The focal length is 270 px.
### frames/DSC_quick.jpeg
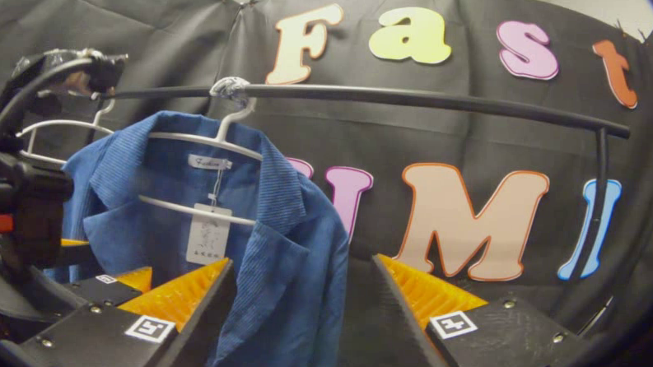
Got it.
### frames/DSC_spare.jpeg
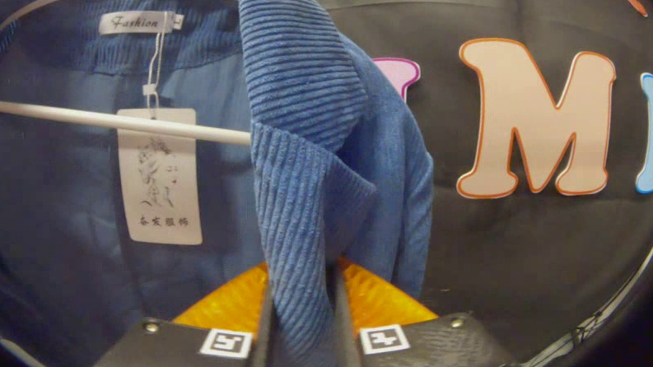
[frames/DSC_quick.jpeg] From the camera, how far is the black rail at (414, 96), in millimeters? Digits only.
248
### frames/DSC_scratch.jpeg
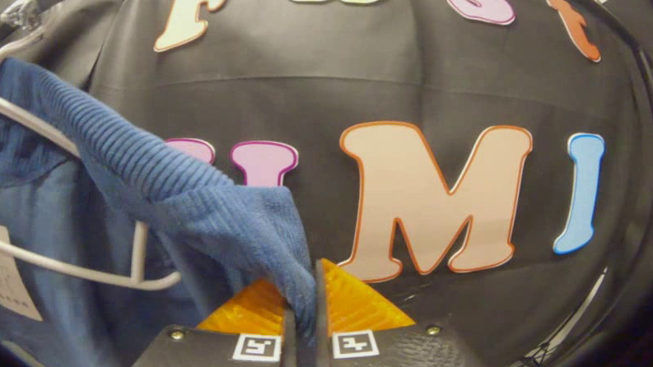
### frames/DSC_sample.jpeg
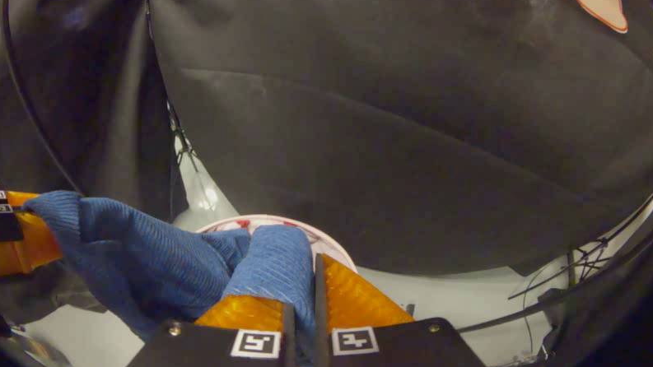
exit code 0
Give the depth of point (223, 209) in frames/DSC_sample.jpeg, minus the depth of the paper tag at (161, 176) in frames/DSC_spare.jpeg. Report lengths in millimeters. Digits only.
745
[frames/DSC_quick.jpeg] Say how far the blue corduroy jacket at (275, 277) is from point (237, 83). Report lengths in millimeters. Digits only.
293
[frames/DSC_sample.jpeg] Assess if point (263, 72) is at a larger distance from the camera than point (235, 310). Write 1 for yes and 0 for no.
1
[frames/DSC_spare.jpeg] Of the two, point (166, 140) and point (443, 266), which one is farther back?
point (443, 266)
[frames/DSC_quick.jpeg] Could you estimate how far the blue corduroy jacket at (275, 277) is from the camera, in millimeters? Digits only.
323
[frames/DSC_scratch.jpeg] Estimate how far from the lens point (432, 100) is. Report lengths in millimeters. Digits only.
412
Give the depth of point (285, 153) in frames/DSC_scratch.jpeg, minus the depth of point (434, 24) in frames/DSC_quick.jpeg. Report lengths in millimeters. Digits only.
-213
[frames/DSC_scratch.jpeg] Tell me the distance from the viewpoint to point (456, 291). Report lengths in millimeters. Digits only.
413
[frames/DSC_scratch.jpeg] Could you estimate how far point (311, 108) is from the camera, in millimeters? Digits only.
428
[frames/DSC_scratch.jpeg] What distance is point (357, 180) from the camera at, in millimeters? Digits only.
419
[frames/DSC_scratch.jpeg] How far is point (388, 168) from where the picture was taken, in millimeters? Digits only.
399
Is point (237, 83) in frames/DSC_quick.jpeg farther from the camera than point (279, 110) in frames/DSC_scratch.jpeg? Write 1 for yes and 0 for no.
0
